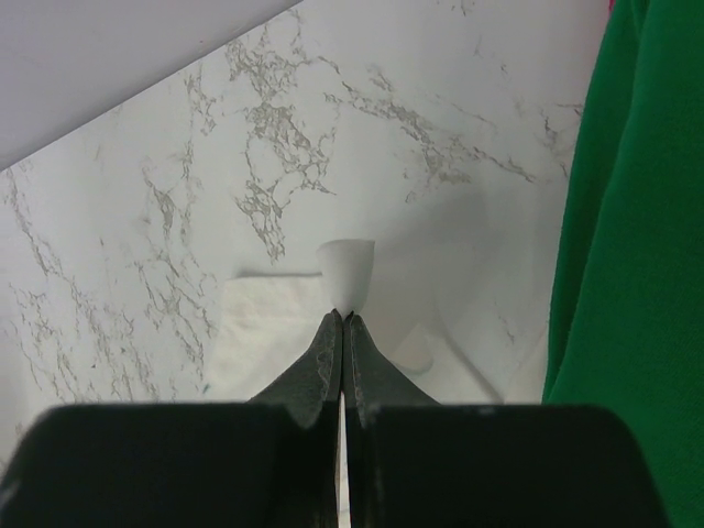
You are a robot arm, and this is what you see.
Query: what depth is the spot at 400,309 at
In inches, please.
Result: 8.7
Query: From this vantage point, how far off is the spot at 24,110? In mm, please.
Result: 298
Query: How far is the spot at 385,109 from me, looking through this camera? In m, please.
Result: 0.222
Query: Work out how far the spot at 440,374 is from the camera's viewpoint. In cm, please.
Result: 21.4
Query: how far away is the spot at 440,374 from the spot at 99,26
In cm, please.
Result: 26.1
